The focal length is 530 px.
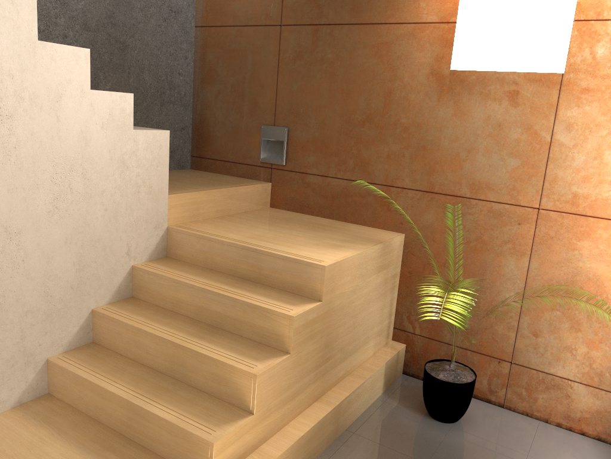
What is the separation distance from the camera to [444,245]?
3210 millimetres

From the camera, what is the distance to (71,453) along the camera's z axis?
84.4 inches

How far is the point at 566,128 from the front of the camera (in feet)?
9.09

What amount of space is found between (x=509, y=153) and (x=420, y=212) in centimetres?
62

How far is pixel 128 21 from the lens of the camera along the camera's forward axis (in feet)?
11.5

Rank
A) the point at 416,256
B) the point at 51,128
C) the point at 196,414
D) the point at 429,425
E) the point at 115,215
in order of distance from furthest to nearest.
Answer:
1. the point at 416,256
2. the point at 429,425
3. the point at 115,215
4. the point at 51,128
5. the point at 196,414

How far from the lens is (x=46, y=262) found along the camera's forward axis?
7.95 ft

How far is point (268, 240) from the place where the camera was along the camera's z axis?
2.89 meters

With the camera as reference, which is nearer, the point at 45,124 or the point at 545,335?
the point at 45,124

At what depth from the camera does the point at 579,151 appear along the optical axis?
275cm

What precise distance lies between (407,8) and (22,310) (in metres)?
2.61

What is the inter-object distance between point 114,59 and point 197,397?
231cm

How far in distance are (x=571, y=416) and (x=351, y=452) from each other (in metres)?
1.30

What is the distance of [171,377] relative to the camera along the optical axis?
244 cm

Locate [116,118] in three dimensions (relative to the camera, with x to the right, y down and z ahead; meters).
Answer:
(-0.93, -0.55, 2.61)

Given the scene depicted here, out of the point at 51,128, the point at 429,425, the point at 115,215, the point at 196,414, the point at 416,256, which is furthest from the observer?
the point at 416,256

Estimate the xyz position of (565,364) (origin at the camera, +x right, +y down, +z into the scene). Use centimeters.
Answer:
(144, 75, 294)

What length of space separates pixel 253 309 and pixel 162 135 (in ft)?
3.65

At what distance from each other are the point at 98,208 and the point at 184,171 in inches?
59.5

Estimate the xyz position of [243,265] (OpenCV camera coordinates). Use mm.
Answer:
(-326, 189, 2769)

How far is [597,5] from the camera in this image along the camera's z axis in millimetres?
2620

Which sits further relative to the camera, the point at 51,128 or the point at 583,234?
the point at 583,234

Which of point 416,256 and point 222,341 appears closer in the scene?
point 222,341
